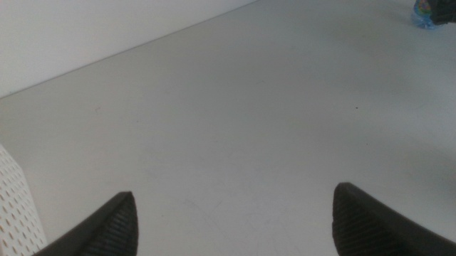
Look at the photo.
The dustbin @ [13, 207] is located 35.1 centimetres from the end effector's fingertips.
